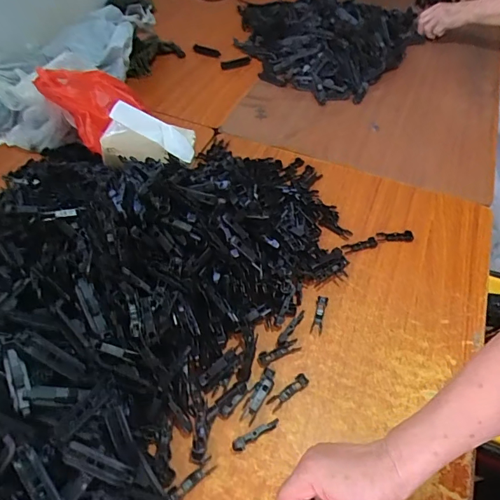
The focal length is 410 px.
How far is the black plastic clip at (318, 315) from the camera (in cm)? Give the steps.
Edges: (327, 297), (319, 334)
True size ~ 5.1 cm
Apparent size = sqrt((327 - 319)**2 + (334 - 297)**2) = 38 px
Distance from the camera = focal length * true size / apparent size = 410 * 5.1 / 38 = 55.0 cm
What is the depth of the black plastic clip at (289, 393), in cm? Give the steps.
Edges: (267, 404), (303, 373)
True size ~ 5.6 cm
Apparent size = sqrt((303 - 267)**2 + (404 - 373)**2) = 48 px
Distance from the camera = focal length * true size / apparent size = 410 * 5.6 / 48 = 47.8 cm
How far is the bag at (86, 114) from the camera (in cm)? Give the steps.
Edges: (36, 71), (101, 148)
True size ~ 17.2 cm
Apparent size = sqrt((101 - 36)**2 + (148 - 71)**2) = 101 px
Distance from the camera = focal length * true size / apparent size = 410 * 17.2 / 101 = 69.8 cm
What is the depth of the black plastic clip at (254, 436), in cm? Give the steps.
Edges: (232, 449), (277, 418)
True size ~ 6.0 cm
Apparent size = sqrt((277 - 232)**2 + (449 - 418)**2) = 55 px
Distance from the camera = focal length * true size / apparent size = 410 * 6.0 / 55 = 44.7 cm
